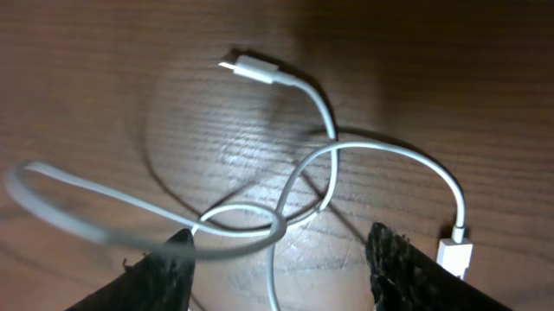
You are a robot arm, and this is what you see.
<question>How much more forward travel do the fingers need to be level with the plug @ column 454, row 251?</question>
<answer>approx. 3.3 cm</answer>
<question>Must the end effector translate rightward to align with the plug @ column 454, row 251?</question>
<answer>yes</answer>
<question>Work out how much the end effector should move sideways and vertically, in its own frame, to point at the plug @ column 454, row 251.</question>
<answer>right: 8.8 cm, down: 2.9 cm</answer>
